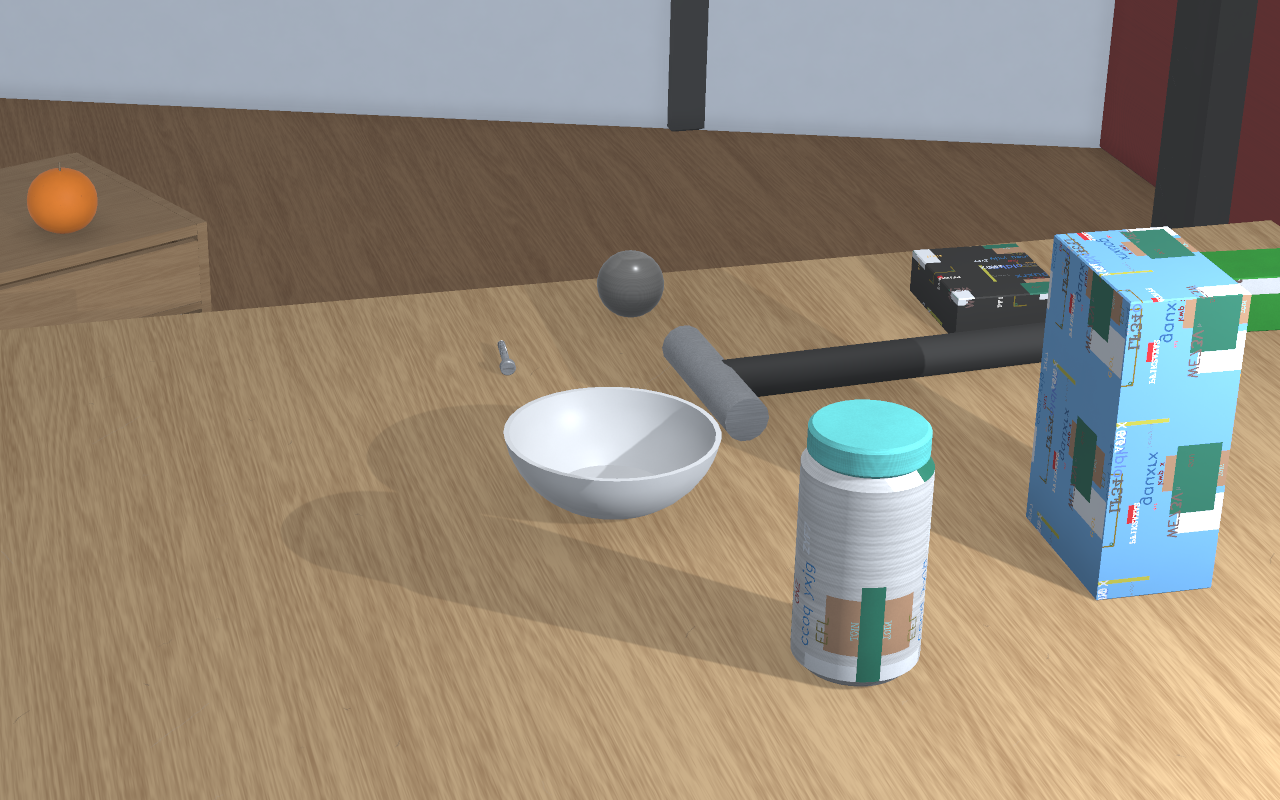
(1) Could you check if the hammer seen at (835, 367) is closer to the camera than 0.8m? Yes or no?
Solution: no
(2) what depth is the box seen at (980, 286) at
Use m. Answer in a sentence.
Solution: The camera is 1.54m from the box seen at (980, 286).
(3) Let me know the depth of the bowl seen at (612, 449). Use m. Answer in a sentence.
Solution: It's roughly 1.36m from the lens.
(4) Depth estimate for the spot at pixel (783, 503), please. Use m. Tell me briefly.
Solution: 1.33m from the camera.
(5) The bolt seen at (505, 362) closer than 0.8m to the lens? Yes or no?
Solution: no
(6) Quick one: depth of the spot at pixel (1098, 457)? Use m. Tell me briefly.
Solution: 1.22m or so.
